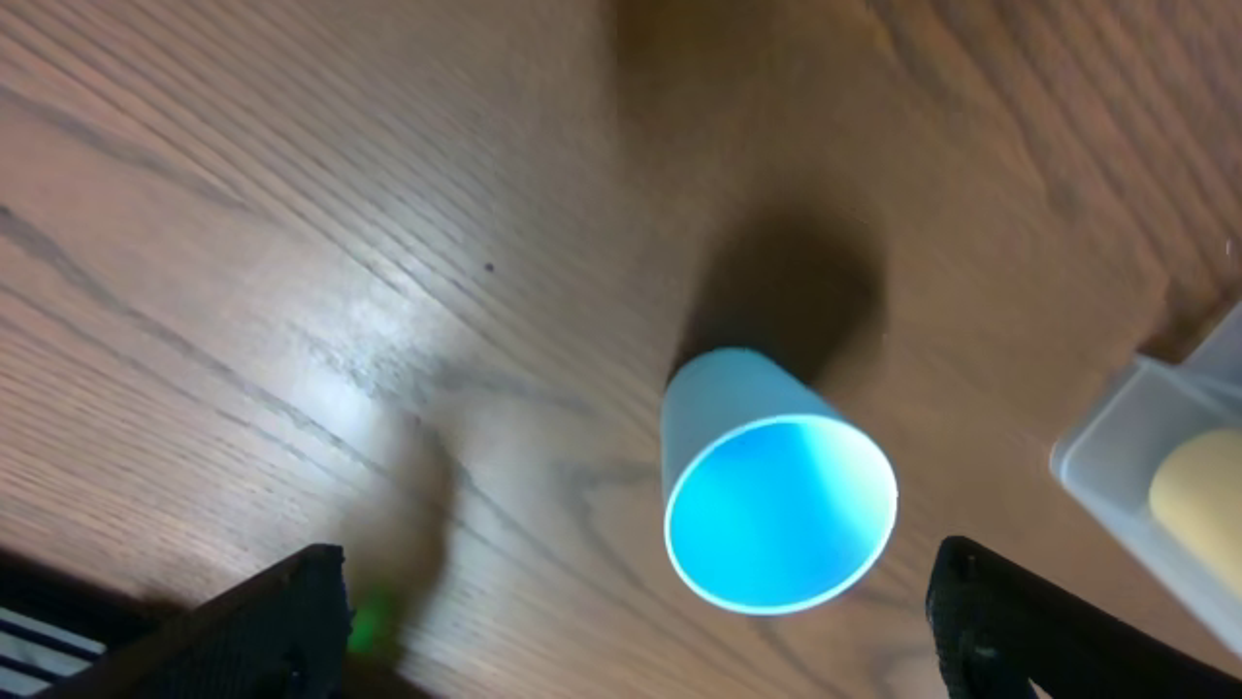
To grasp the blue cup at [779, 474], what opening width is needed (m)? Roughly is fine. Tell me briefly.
Measured across, the blue cup at [779, 474] comes to 0.07 metres.

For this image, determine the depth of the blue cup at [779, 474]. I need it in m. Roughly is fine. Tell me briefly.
The depth of the blue cup at [779, 474] is 0.27 metres.

